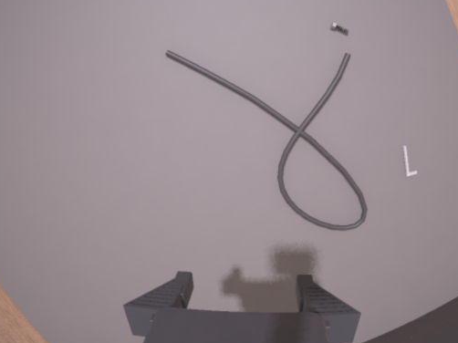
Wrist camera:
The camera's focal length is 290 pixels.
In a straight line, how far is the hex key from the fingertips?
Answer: Close to 11.0 in.
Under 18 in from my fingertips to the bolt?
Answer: yes
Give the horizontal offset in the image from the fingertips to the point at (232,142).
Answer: From here, 0.9 in left.
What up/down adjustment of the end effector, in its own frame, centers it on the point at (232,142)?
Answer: Roughly 2.6 in up.
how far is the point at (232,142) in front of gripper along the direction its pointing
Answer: 7.2 in forward.
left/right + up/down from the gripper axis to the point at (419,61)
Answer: Go 8.4 in right and 7.1 in up.
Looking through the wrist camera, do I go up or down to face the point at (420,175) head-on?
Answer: Move the hand up.
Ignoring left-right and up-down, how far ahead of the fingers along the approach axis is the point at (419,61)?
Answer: 7.3 in ahead.
